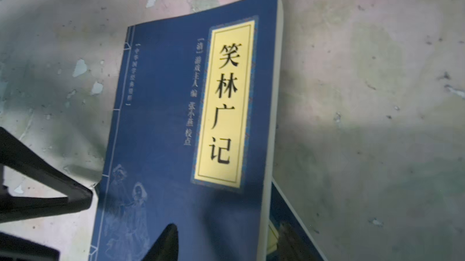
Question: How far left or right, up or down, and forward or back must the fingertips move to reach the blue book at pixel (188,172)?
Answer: Left by 21 mm / up by 4 mm / forward by 35 mm

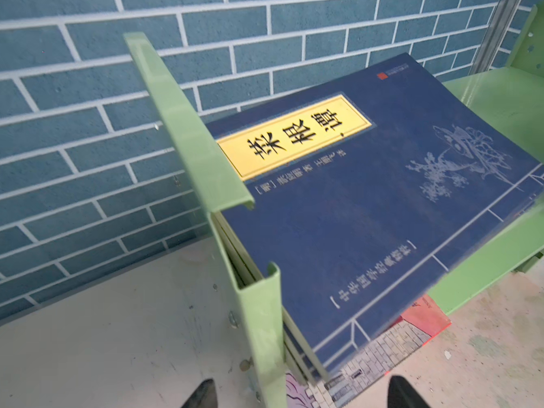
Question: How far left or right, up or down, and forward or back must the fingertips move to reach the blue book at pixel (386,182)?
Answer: Right by 51 mm / up by 40 mm / forward by 91 mm

